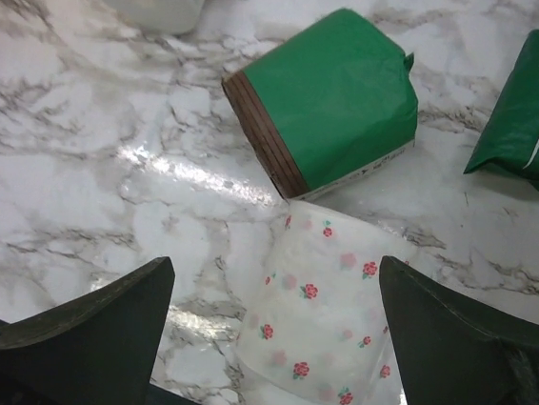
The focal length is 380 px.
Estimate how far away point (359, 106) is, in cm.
24.7
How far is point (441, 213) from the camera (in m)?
0.34
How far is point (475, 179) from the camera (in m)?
0.34
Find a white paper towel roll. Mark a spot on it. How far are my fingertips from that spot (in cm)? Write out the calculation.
Where the fingertips would meet: pixel (273, 266), depth ≈ 14.9 cm
White paper towel roll: pixel (315, 336), depth ≈ 23.0 cm
Ahead = object depth − fingertip depth = 23.0 − 14.9 = 8.1 cm
Right of the fingertips ≈ 2.2 cm
Down from the fingertips ≈ 5.4 cm
Total distance = √(ahead² + right² + down²) = √(8.1² + 2.2² + 5.4²) = 10.0 cm
